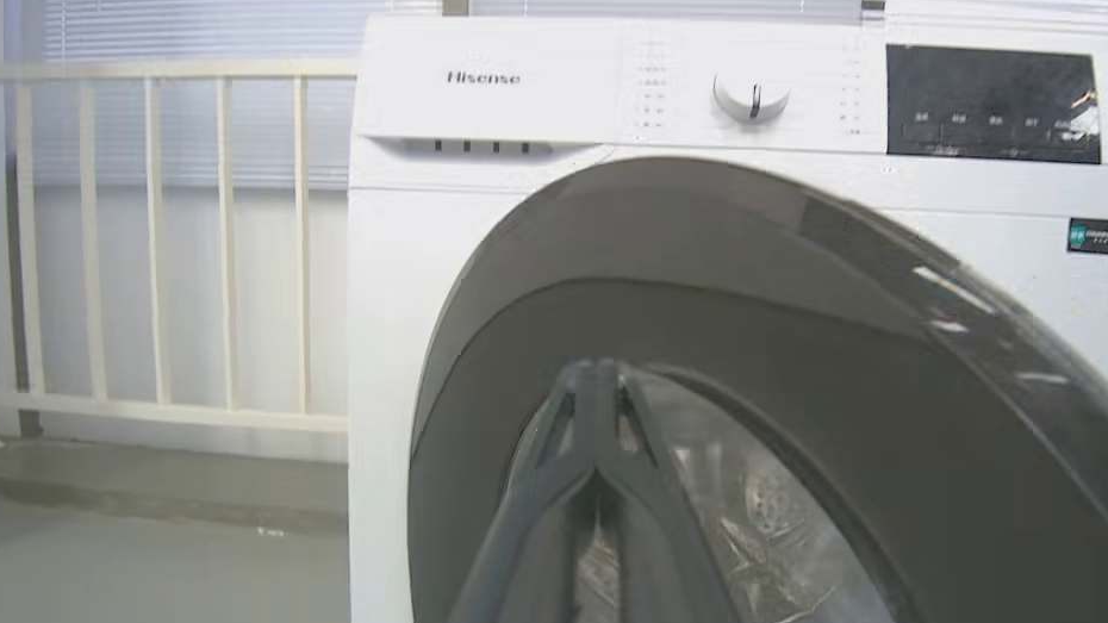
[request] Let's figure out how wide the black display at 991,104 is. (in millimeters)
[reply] 75 mm
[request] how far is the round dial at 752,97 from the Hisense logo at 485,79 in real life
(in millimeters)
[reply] 184 mm
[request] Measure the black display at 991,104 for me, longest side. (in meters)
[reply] 0.142 m
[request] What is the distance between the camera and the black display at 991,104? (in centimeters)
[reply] 38.9 cm
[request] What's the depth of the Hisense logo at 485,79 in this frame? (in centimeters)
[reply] 41.0 cm
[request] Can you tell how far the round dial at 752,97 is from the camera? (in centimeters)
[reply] 38.8 cm
